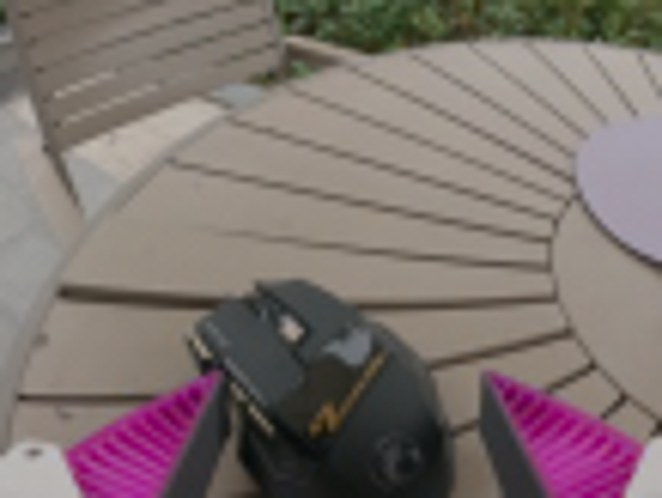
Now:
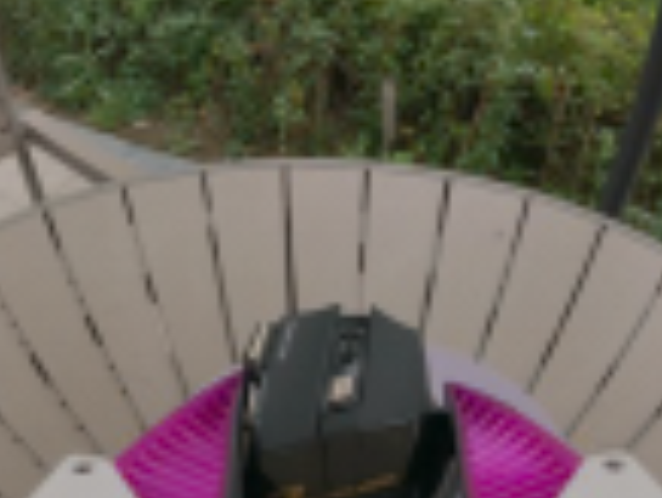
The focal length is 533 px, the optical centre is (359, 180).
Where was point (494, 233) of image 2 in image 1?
out of view
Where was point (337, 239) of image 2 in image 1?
[639, 78]
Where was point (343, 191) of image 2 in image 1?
[629, 59]
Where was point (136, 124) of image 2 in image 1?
hidden
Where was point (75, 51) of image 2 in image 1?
hidden
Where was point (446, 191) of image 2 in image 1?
out of view
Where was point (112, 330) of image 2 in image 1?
[514, 104]
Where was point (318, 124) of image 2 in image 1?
hidden
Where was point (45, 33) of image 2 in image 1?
hidden
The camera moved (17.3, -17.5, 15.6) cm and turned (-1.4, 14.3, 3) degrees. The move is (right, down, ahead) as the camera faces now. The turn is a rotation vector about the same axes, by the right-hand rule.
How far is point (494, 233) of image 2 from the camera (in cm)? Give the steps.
In image 1: out of view, so can't triangulate
Depth by eye ≈ 41.1 cm
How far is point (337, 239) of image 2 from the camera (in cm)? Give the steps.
In image 1: (639, 78)
Lens distortion: too large to triangulate
Depth by eye ≈ 39.2 cm
